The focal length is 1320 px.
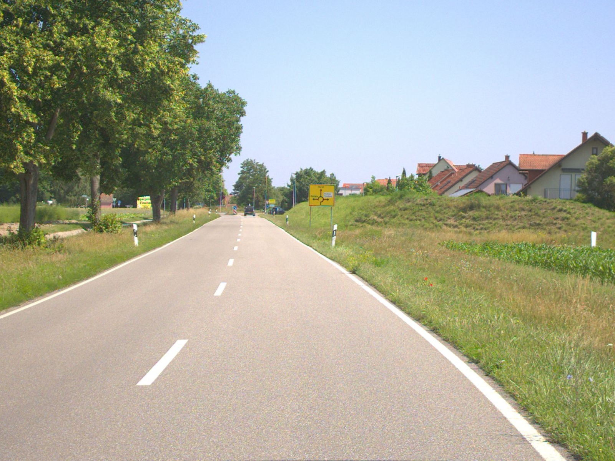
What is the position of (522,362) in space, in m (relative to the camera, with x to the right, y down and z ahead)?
(1.89, 1.15, 11.58)

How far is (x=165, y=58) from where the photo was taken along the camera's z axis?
38950 millimetres

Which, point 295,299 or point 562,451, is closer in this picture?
point 562,451

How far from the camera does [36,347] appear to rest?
14.8m

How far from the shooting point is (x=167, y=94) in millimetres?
40100

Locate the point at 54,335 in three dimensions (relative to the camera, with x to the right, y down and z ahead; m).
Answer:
(-3.10, 1.27, 16.19)

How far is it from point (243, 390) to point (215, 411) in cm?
116

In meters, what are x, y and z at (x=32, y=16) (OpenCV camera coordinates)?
(-7.46, -5.78, 35.91)

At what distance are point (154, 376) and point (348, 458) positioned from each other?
4314mm

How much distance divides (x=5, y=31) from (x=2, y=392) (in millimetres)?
25625

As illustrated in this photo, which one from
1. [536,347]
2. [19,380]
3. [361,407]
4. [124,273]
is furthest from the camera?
[124,273]

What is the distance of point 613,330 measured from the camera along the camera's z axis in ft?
47.8

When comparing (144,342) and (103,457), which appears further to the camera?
(144,342)

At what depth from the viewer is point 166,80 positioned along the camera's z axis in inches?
1573

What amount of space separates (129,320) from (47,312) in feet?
7.07

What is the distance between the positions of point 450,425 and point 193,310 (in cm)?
1087

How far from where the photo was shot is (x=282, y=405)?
33.6 ft

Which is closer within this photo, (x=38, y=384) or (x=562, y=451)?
(x=562, y=451)

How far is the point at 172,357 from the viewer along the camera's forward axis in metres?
13.6

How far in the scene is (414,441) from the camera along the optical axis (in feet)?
28.4

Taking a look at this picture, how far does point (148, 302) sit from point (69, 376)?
30.9 ft

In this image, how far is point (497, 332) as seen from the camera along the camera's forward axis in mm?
13978

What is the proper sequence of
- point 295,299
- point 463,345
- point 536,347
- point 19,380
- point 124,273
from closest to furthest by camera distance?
point 19,380 → point 536,347 → point 463,345 → point 295,299 → point 124,273
